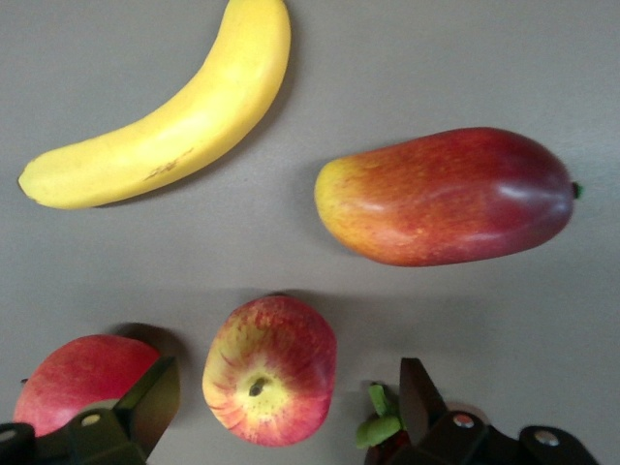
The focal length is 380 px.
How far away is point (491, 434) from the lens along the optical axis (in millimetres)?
103

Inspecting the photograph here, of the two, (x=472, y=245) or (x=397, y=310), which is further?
(x=397, y=310)

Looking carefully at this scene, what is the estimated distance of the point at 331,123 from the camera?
0.218 meters

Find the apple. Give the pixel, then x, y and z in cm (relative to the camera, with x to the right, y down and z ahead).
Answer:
(271, 368), at (-2.0, 6.3, 17.8)

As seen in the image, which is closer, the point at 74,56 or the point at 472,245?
the point at 472,245

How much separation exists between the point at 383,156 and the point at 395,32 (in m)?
0.081

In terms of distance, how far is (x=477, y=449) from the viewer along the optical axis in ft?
0.308

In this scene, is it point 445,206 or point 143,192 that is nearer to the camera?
point 445,206

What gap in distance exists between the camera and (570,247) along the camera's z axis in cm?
21.3

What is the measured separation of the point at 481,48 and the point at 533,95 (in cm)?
3.8

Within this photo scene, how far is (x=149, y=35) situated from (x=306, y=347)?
0.661 ft

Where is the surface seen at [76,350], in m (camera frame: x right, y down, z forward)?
(-0.135, 0.065, 0.211)

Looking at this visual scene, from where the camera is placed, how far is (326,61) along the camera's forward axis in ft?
0.697

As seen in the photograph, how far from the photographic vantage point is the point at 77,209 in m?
0.221

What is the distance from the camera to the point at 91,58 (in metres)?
0.228

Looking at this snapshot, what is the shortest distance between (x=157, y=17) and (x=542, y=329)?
0.295 metres

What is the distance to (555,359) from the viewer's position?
0.736 feet

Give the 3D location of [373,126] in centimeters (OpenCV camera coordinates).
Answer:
(3.5, -6.3, 21.5)
